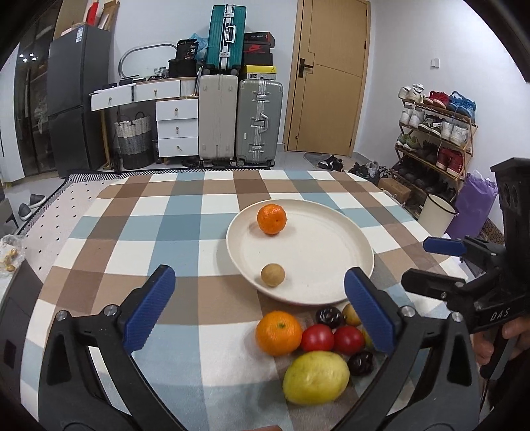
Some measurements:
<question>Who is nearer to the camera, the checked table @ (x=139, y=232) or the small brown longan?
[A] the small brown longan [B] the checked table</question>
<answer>[A] the small brown longan</answer>
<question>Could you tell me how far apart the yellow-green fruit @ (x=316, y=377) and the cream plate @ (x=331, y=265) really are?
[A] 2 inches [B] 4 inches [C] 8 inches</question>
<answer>[C] 8 inches</answer>
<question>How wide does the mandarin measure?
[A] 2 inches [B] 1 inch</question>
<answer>[A] 2 inches</answer>
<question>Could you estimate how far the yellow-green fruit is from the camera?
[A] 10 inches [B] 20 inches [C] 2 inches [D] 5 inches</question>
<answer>[D] 5 inches</answer>
